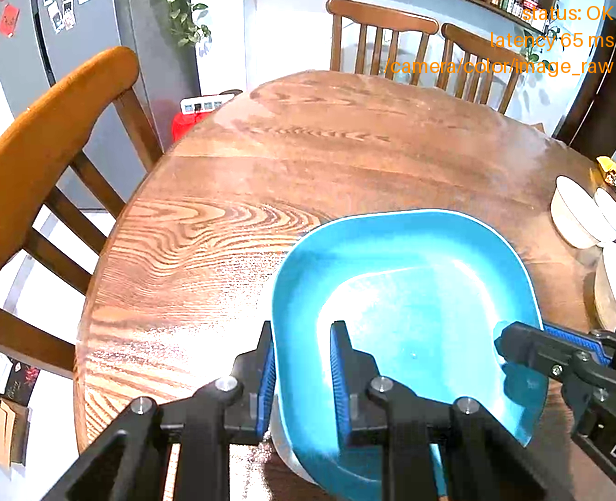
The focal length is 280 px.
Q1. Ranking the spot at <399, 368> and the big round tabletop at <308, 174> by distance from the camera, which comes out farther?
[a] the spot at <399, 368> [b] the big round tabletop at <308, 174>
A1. [b]

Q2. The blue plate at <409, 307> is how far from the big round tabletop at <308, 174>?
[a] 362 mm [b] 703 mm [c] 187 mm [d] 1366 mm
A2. [c]

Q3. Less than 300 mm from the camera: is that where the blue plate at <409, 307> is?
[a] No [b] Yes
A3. [b]

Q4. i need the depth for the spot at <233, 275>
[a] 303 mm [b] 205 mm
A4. [b]

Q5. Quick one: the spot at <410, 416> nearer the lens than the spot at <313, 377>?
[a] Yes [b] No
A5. [a]

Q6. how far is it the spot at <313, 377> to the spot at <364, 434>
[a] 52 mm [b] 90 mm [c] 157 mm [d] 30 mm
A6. [a]

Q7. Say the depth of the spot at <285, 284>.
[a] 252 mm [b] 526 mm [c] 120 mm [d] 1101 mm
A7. [c]

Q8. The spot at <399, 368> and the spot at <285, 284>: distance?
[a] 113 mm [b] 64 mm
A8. [b]

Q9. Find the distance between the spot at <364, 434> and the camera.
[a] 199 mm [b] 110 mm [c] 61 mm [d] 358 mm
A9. [c]

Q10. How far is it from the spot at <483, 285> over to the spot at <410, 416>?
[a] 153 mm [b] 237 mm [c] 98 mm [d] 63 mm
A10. [c]

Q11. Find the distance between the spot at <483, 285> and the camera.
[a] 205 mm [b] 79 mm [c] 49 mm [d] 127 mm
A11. [d]

